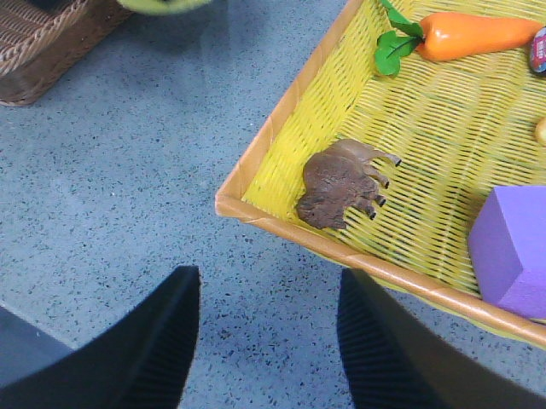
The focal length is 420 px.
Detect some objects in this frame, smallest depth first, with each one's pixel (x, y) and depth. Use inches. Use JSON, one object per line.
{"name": "purple box", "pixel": [507, 239], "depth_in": 9.5}
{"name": "brown toy animal", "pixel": [339, 177], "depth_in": 11.4}
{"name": "small beige round object", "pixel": [540, 129], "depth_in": 13.8}
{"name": "yellow woven tray", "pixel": [462, 129], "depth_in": 14.3}
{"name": "brown wicker basket", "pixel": [37, 45], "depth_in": 14.6}
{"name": "orange toy carrot", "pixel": [446, 36], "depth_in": 15.1}
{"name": "small purple can", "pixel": [537, 50], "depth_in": 15.4}

